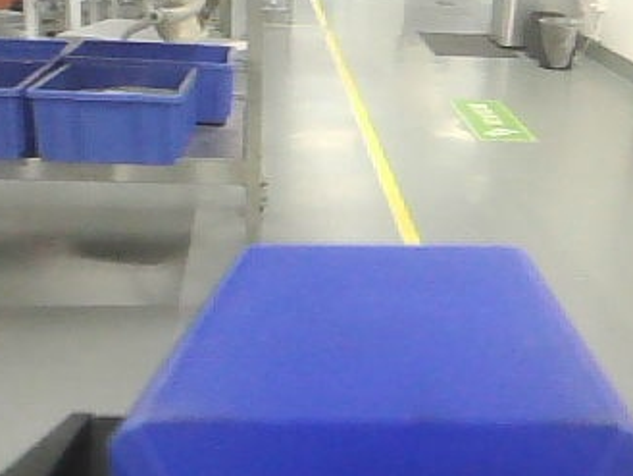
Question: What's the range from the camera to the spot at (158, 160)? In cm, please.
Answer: Looks like 224.6 cm.

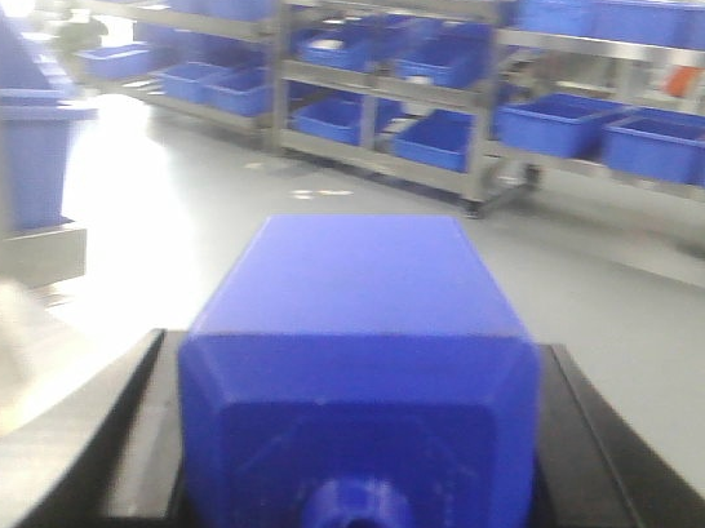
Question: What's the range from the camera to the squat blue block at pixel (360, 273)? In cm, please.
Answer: Looks like 10.2 cm.

